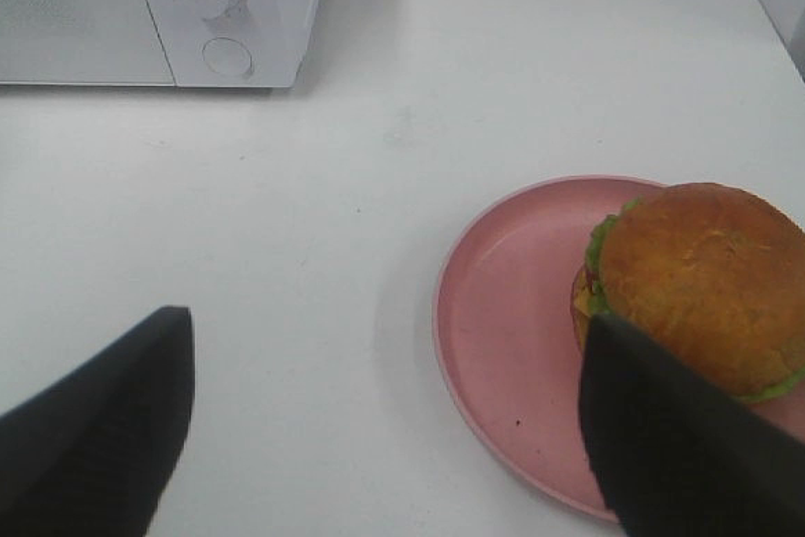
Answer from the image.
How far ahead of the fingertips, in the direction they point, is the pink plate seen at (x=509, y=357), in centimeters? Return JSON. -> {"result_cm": 22.0}
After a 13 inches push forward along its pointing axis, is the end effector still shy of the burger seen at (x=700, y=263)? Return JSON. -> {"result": false}
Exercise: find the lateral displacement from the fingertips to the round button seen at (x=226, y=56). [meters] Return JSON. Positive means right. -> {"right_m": -0.114}
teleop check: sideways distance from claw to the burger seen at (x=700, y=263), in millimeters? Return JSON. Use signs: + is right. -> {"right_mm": 140}
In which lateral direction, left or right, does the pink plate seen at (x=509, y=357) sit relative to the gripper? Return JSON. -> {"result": "right"}
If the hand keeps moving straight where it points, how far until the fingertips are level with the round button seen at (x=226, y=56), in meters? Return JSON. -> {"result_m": 0.402}
